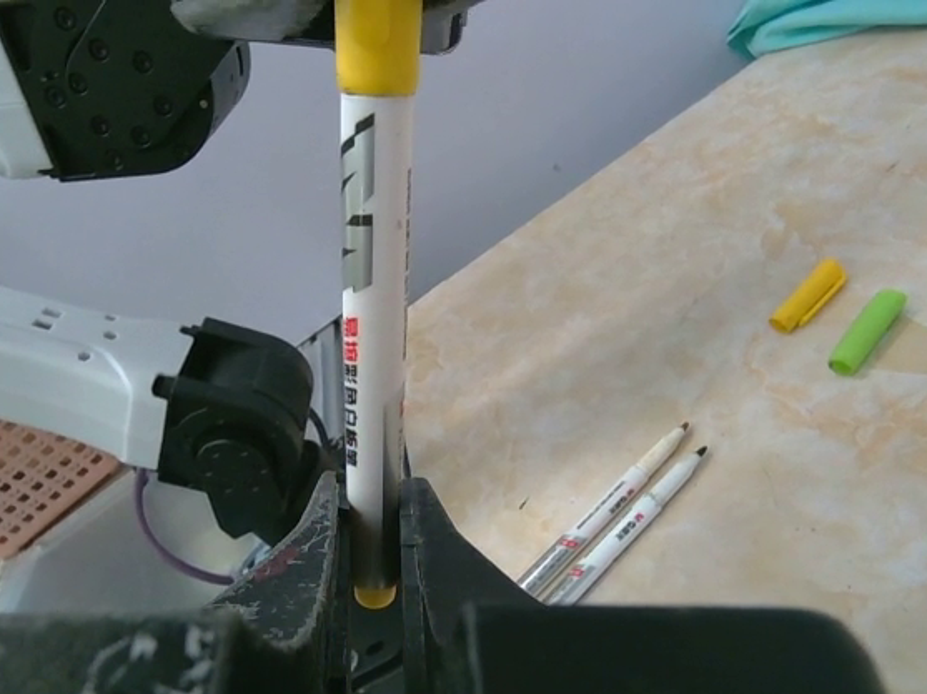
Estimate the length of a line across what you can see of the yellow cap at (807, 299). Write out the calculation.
Physical span: about 4.4 cm
Edges: (779, 330), (840, 264)
Span in pixels = sqrt((840 - 779)^2 + (330 - 264)^2) = 90 px
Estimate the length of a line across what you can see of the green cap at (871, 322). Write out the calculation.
Physical span: about 4.4 cm
Edges: (835, 372), (896, 291)
Span in pixels = sqrt((896 - 835)^2 + (372 - 291)^2) = 101 px
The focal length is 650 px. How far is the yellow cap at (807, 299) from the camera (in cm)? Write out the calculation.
Distance from the camera = focal length * physical span / span in pixels = 650 * 4.4 / 90 = 31.8 cm
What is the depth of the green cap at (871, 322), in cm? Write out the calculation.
Distance from the camera = focal length * physical span / span in pixels = 650 * 4.4 / 101 = 28.3 cm
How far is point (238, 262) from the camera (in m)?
0.62
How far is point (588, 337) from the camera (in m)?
0.40
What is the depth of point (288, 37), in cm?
11.4
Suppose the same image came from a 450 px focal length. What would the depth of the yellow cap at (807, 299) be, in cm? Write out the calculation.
Distance from the camera = focal length * physical span / span in pixels = 450 * 4.4 / 90 = 22.0 cm
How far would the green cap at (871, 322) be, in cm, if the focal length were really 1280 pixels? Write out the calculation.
Distance from the camera = focal length * physical span / span in pixels = 1280 * 4.4 / 101 = 55.8 cm
